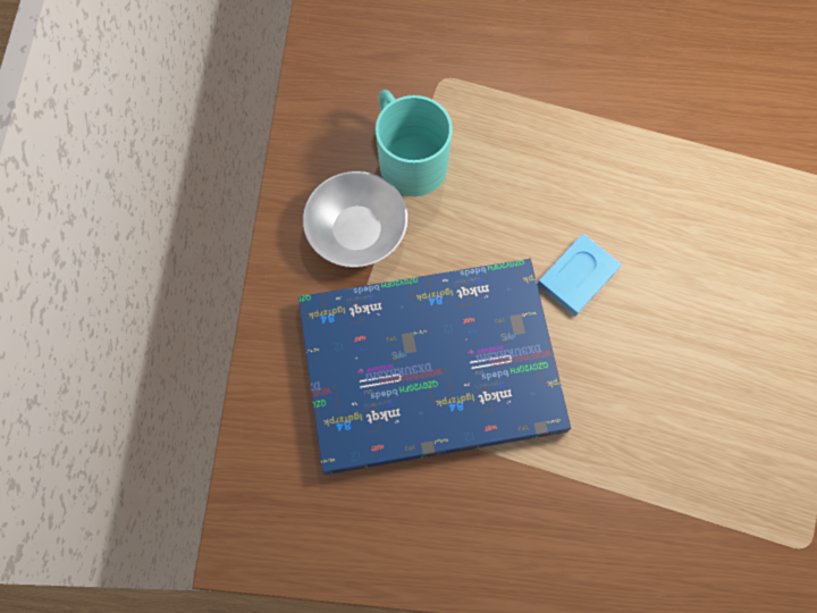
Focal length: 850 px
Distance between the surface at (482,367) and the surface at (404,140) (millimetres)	294 mm
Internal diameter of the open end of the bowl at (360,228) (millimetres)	112 mm
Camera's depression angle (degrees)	71°
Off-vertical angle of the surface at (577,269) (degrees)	90°
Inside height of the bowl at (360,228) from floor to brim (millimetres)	26 mm
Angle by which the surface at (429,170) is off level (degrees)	89°
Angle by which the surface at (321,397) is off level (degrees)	0°
